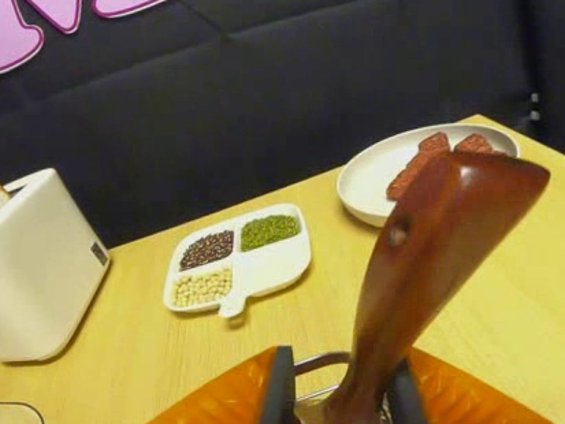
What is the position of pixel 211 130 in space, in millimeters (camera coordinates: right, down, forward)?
(-109, -136, 643)

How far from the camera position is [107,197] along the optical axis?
0.664 meters

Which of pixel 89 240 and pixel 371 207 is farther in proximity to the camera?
pixel 89 240

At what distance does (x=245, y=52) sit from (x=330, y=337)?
474mm

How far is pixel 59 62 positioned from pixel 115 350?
1.523ft

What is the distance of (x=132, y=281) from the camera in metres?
0.493

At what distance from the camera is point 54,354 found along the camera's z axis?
39.6 cm

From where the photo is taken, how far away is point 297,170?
2.279 ft

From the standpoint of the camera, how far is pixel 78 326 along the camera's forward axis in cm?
44.0

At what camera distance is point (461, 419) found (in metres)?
0.093

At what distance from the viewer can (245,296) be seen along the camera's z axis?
375 mm

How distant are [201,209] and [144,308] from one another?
29.2cm

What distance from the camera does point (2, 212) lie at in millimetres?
381

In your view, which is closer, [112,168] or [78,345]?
[78,345]

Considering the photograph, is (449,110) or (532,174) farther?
(449,110)

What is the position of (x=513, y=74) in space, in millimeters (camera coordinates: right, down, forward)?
(423, -279, 686)

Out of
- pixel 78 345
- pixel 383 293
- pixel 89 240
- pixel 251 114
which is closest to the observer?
pixel 383 293

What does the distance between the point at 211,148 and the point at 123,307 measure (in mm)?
316

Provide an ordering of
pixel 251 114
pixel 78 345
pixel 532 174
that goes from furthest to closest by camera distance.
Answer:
pixel 251 114
pixel 78 345
pixel 532 174

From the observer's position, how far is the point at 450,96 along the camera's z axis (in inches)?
26.91

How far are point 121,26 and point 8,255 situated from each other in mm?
394

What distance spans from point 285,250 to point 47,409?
0.978 feet

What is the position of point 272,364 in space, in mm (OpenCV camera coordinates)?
(-4, 56, 135)
